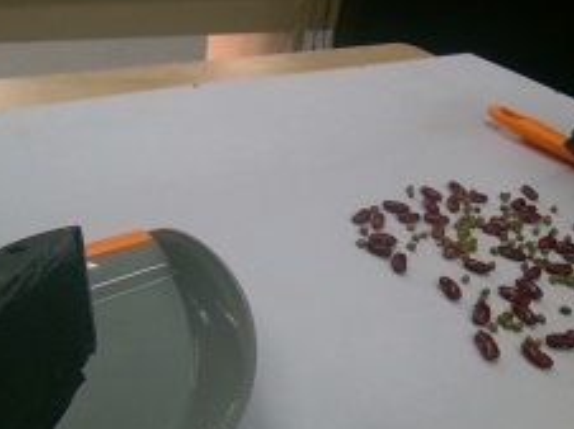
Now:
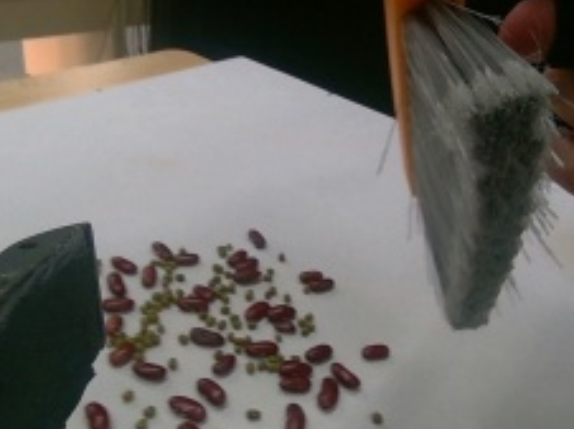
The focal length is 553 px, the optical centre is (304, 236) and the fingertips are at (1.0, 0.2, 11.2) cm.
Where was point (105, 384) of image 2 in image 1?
[445, 268]
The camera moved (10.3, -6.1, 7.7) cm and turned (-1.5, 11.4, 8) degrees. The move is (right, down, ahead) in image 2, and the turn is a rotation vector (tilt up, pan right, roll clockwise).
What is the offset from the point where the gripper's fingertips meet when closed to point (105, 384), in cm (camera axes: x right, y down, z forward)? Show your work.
Same point in image 1: (445, 268)
Lens distortion: small
Corrected for the turn = (445, 268) rotated by (1.5, -11.4, -8) degrees = (334, 241)
Shift in x = 334 - 105 = 229 px
Pixels from centre = 334 - 304 = 30 px
Depth = (focal length * move right - pixels from centre * move ahead) / shift = (553 * 10.3 - 30 * 7.7) / 229 = (5695.9 - 231) / 229 = 5464.9 / 229 = 23.9 cm
Right of the camera = (x - centre x) * depth / focal length = (105 - 304) * 23.9 / 553 = -8.6 cm
Down from the camera = (y - centre y) * depth / focal length = (384 - 236) * 23.9 / 553 = 6.4 cm
From the fingertips = (right, down, depth) - fingertips = (-8.6, 6.4, 23.9) - (1.0, 0.2, 11.2) = (-9.6, 6.2, 12.7) cm
Between the fingers? no
